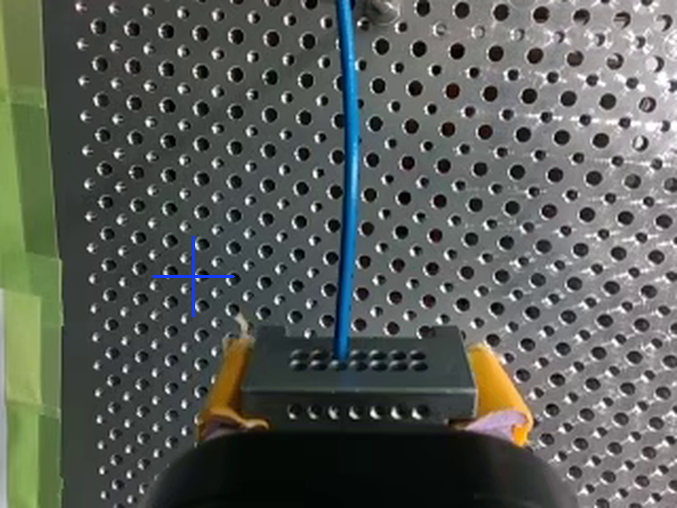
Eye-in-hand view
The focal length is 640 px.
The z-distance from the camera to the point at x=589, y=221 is 352 mm.
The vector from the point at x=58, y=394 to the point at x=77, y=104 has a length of 195 mm.
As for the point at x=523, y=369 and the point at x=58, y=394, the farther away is the point at x=58, y=394.
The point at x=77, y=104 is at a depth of 380 mm.
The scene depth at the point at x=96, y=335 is 421 mm.
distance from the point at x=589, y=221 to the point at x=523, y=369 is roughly 95 mm
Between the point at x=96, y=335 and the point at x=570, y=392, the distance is 303 mm.
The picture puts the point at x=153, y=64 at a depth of 366 mm.
